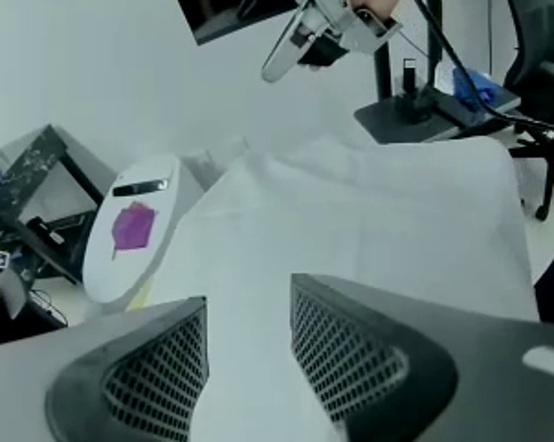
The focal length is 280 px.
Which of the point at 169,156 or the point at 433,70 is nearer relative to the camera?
the point at 433,70

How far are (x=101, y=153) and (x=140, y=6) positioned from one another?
2.347ft

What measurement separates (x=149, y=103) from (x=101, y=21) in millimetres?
374

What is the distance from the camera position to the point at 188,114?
3.408 ft

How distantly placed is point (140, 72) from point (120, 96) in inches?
5.72

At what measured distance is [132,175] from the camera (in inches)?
43.18

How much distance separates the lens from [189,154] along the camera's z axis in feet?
3.92

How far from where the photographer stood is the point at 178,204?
3.254 ft

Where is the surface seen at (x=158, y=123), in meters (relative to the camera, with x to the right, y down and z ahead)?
(-0.502, -0.398, 1.053)

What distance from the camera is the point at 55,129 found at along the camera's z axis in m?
0.99

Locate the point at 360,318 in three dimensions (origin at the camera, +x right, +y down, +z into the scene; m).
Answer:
(0.024, 0.029, 0.081)

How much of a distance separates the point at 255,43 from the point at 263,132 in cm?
39.7

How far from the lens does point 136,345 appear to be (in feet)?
0.23

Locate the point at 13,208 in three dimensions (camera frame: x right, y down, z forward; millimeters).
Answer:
(-943, 12, 765)

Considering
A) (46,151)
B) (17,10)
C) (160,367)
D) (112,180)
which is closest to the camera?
(160,367)

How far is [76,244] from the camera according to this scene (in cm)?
114.6

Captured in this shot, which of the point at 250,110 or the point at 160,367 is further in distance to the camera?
the point at 250,110

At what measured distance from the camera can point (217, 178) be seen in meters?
1.31

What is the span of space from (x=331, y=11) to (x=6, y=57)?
51.87 inches

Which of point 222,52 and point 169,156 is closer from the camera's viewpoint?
point 222,52

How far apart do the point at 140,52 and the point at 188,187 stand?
1.854ft

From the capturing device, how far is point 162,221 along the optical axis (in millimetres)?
934

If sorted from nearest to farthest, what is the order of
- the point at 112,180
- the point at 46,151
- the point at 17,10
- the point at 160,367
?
the point at 160,367 < the point at 17,10 < the point at 46,151 < the point at 112,180
